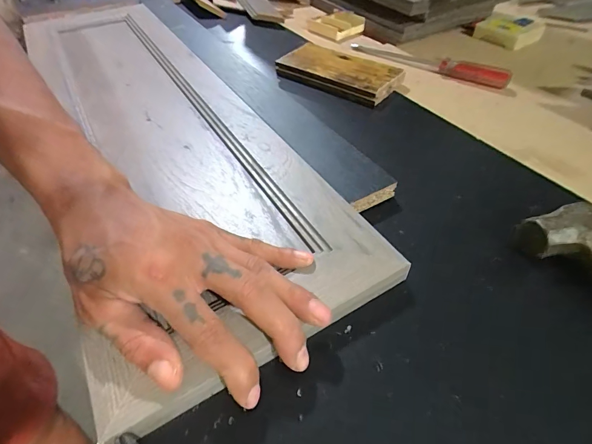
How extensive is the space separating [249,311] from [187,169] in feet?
0.585

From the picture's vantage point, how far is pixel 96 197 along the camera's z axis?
0.218m

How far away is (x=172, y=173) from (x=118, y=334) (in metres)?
0.168

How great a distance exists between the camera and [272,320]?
7.27 inches

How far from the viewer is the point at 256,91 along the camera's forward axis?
406mm

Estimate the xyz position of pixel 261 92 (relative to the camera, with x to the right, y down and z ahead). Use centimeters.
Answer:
(-4.1, -15.2, 40.6)

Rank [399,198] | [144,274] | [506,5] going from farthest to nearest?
[506,5] > [399,198] > [144,274]

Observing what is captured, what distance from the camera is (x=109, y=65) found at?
1.550 ft

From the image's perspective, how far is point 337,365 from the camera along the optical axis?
0.669 ft

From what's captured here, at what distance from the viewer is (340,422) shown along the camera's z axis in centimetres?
18.4

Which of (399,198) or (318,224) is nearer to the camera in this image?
(318,224)

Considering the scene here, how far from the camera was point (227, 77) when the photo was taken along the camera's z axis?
430 millimetres

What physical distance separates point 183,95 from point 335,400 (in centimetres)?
36.5

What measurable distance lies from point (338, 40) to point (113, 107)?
1.134ft

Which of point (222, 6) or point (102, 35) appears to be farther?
point (222, 6)

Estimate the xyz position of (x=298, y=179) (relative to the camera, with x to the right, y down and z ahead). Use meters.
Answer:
(0.002, -0.036, 0.292)

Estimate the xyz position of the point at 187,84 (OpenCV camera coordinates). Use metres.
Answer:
(-0.131, -0.165, 0.416)

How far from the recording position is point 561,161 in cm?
33.3

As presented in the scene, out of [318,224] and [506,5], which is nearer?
[318,224]

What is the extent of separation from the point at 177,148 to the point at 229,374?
237mm

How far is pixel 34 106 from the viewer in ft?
0.749

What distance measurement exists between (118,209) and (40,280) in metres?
1.425

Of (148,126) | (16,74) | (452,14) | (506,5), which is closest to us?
(16,74)
